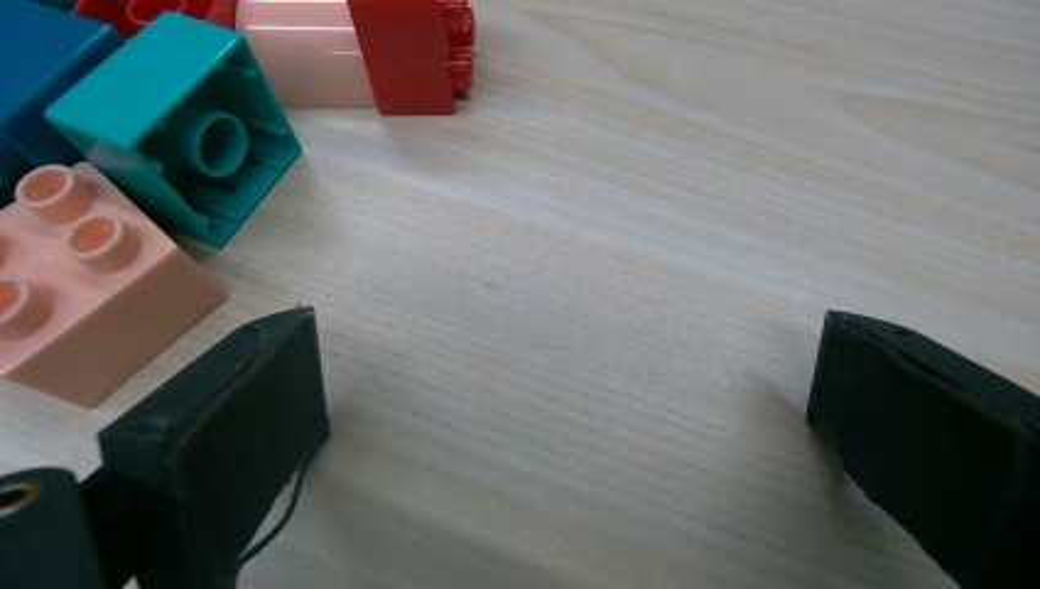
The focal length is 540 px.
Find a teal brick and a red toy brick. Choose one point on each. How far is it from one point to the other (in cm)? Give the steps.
Teal brick: pixel (170, 116), depth ≈ 9.7 cm
Red toy brick: pixel (418, 33), depth ≈ 11.4 cm
Offset across the image ≈ 4.8 cm
Depth offset = 11.4 − 9.7 = 1.7 cm
Distance = √(offset across the image² + depth offset²) = √(4.8² + 1.7²) = 5.1 cm
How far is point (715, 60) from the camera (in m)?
0.145
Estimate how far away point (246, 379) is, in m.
0.063
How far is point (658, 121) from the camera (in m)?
0.134
